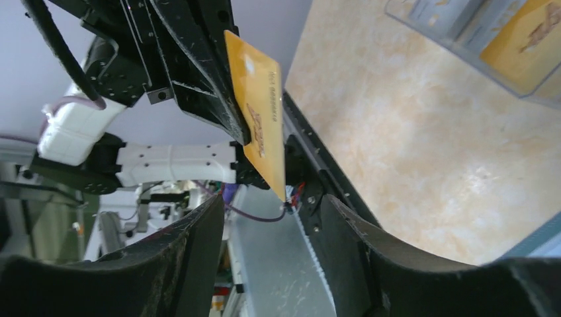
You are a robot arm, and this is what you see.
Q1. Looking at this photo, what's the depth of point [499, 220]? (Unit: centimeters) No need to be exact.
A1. Approximately 25 cm.

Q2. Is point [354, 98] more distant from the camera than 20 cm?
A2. Yep.

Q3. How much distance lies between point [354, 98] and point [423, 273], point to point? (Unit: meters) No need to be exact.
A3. Approximately 0.45 m.

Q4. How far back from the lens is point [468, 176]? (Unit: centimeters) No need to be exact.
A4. Approximately 28 cm.

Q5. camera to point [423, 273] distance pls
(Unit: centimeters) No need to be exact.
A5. Approximately 5 cm.

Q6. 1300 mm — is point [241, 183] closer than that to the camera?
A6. Yep.

